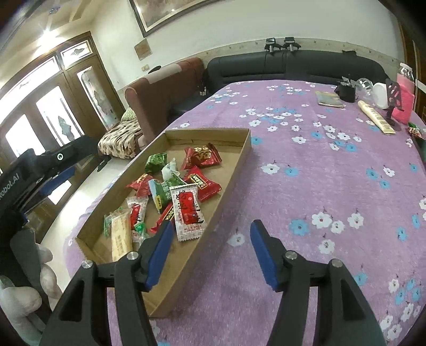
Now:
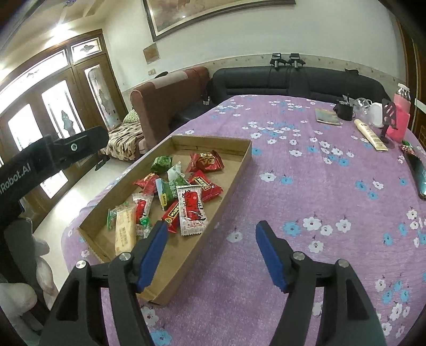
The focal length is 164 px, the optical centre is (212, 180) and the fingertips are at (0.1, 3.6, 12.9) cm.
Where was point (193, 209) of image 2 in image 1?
[189, 211]
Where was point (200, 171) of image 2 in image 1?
[196, 167]
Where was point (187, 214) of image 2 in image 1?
[183, 218]
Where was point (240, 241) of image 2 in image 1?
[242, 244]
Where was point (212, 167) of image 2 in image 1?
[209, 161]
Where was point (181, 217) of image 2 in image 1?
[177, 221]
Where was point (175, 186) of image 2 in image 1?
[169, 187]
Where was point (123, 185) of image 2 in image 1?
[118, 188]
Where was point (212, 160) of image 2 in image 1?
[208, 154]
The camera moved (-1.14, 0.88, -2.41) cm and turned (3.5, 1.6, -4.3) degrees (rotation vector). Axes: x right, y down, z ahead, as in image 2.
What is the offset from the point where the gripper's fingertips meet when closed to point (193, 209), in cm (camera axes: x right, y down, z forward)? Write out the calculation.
Match in image 1: (189, 211)
Lens distortion: small
Corrected for the turn = (189, 211) rotated by (-3.5, -1.6, 4.3) degrees = (181, 220)
Parallax in x = 181 - 193 = -12 px
Pixels from centre = 181 - 212 = -31 px
Depth = (focal length * move right - pixels from centre * move ahead) / parallax = (164 * (-1.14) - (-31) * (-2.41)) / (-12) = (-186.96 - 74.71) / (-12) = -261.67 / (-12) = 21.8 cm
Right of the camera = (x - centre x) * depth / focal length = (193 - 212) * 21.8 / 164 = -2.5 cm
Down from the camera = (y - centre y) * depth / focal length = (209 - 180) * 21.8 / 164 = 3.9 cm
From the fingertips = (right, down, depth) - fingertips = (-2.5, 3.9, 21.8) - (0.1, 3.6, 12.9) = (-2.6, 0.3, 8.9) cm
Would closing now pinch that exact spot? no
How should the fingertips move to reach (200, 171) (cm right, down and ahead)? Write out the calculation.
Match in image 1: (196, 167)
Lens distortion: small
Corrected for the turn = (196, 167) rotated by (-3.5, -1.6, 4.3) degrees = (192, 176)
Parallax in x = 192 - 200 = -8 px, too small to triangulate
Estimated depth ≈ 29.0 cm
Right of the camera = (x - centre x) * depth / focal length = (200 - 212) * 29.0 / 164 = -2.1 cm
Down from the camera = (y - centre y) * depth / focal length = (171 - 180) * 29.0 / 164 = -1.6 cm
From the fingertips = (right, down, depth) - fingertips = (-2.1, -1.6, 29.0) - (0.1, 3.6, 12.9) = (-2.2, -5.2, 16.1) cm
Would closing now pinch that exact spot? no
